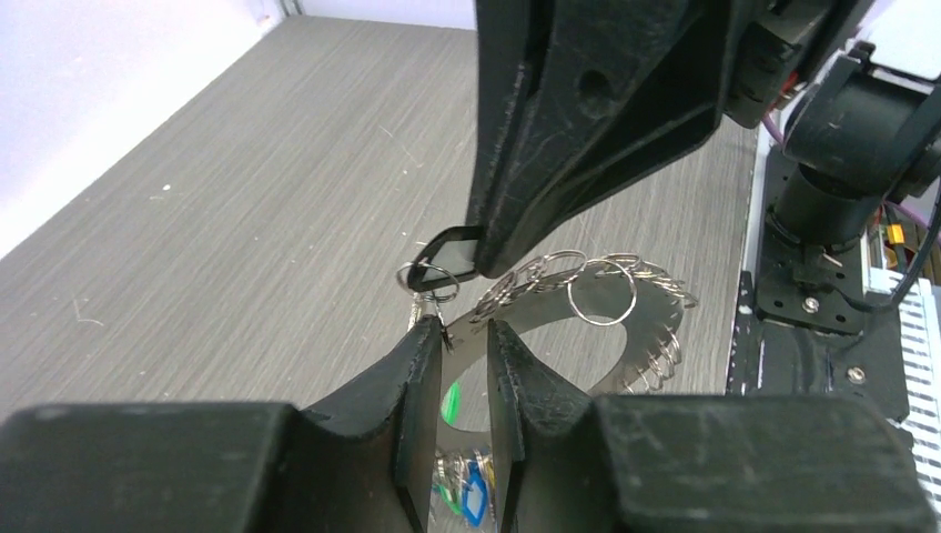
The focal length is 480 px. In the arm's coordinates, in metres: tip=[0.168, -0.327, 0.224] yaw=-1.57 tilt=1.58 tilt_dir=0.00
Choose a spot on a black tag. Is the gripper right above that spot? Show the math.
Black tag: pixel (444, 253)
Spot straight below the gripper: (465, 340)
Offset right in the image: about -0.001 m
Offset up in the image: about 0.007 m
Image right, in the arm's axes = (cos(yaw), sin(yaw)) = (cos(-1.57), sin(-1.57)) = (0.001, -1.000)
Image up, in the arm's axes = (-sin(yaw), cos(yaw)) = (1.000, 0.001)
Move = offset right * image right + offset up * image up = -0.001 * (0.001, -1.000) + 0.007 * (1.000, 0.001) = (0.007, 0.001) m
Target = tip + move = (0.168, -0.327) + (0.007, 0.001) = (0.175, -0.326) m
Length of the move = sqrt(0.007^2 + 0.001^2) = 0.007 m
Lined up (within 0.02 m)? 0.007 < 0.02, so yes
